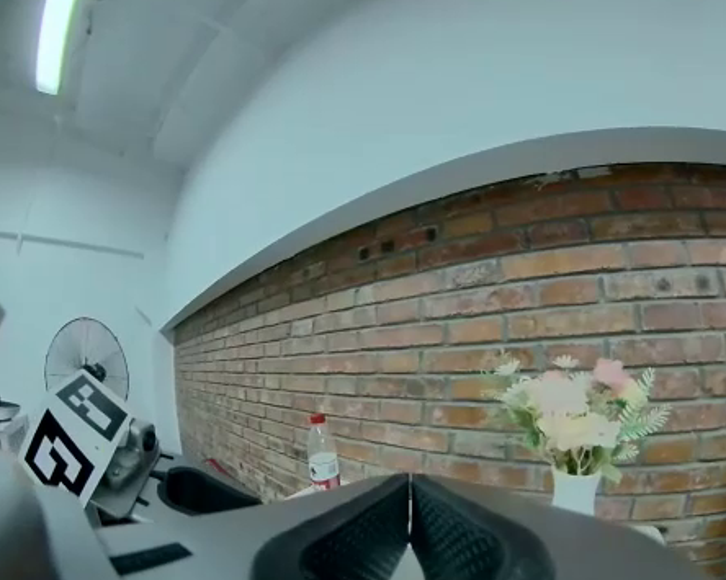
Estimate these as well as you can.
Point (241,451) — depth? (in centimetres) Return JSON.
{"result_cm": 94.5}
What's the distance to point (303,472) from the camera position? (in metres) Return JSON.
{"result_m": 0.659}
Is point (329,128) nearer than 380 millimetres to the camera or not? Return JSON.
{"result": false}
